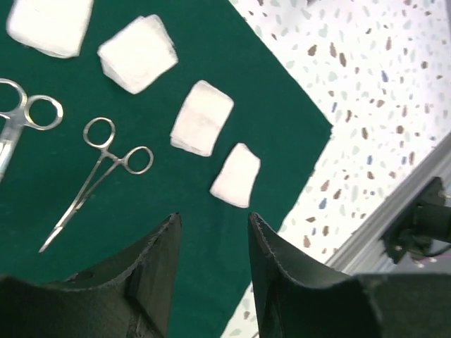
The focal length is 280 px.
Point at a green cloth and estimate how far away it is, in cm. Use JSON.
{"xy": [275, 119], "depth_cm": 34.0}
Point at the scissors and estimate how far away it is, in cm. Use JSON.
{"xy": [17, 117], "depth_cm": 21.6}
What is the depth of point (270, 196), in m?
0.346
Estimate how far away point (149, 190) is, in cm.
27.2
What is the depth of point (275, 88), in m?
0.336
